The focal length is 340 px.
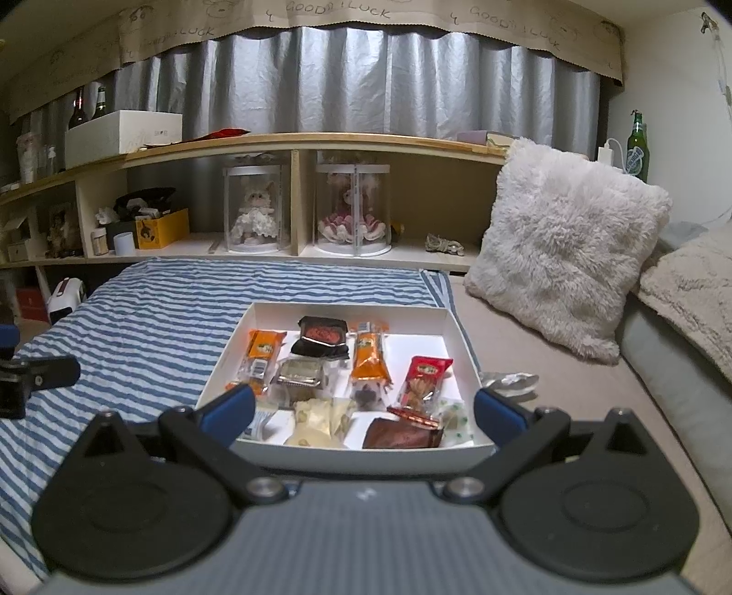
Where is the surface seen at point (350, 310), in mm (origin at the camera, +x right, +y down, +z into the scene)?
(-25, -1, 553)

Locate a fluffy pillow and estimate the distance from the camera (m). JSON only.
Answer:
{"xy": [562, 247], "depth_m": 0.533}

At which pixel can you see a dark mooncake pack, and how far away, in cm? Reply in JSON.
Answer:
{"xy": [322, 339], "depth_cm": 49.3}

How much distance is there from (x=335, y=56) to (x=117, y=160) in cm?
71.4

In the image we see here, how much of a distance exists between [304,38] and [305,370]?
101.0cm

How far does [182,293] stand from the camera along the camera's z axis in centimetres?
62.8

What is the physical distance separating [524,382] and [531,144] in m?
0.515

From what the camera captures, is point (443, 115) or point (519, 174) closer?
point (519, 174)

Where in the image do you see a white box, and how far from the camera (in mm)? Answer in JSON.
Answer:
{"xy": [450, 327], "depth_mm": 535}

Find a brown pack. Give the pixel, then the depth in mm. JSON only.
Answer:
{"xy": [402, 437], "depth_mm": 365}

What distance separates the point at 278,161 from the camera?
2.518ft

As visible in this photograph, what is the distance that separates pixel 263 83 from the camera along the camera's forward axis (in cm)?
88.7

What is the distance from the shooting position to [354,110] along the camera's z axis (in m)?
0.923

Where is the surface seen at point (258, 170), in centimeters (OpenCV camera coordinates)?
(-25.6, -33.4, 73.3)

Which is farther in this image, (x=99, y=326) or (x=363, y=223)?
(x=363, y=223)

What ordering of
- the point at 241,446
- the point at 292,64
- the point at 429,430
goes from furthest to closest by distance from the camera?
the point at 292,64
the point at 429,430
the point at 241,446

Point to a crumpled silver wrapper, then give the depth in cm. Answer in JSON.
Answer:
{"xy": [508, 380], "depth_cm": 47.7}

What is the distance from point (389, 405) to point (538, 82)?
110.8 cm

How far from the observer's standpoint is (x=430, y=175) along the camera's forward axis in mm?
957

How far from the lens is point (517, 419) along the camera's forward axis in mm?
93

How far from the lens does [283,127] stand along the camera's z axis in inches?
37.67

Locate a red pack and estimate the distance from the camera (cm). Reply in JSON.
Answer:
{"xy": [423, 380], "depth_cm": 42.9}

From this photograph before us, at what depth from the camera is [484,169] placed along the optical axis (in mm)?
941
